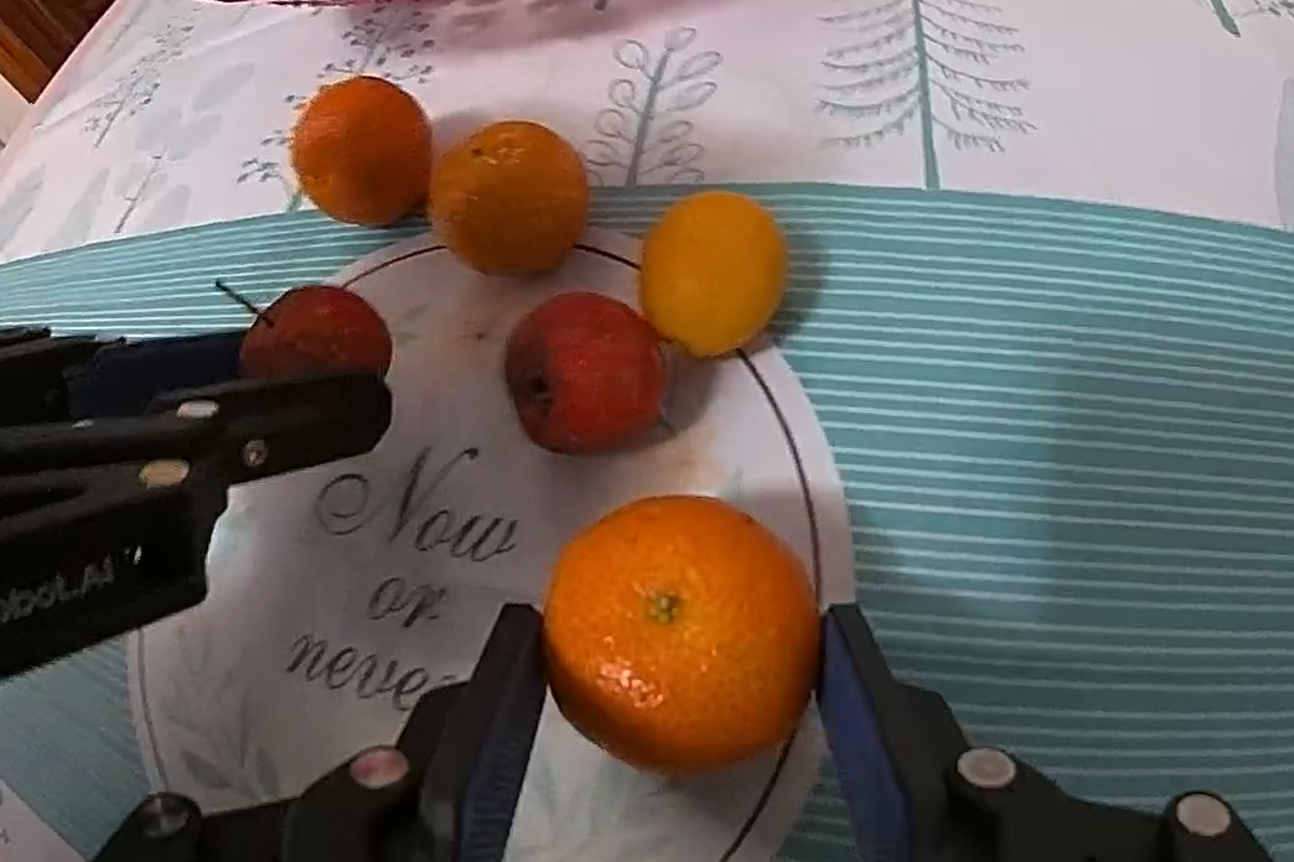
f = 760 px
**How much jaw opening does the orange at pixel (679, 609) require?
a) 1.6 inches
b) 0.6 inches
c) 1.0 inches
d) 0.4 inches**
a

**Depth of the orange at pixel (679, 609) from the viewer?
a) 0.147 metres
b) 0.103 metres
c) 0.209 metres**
b

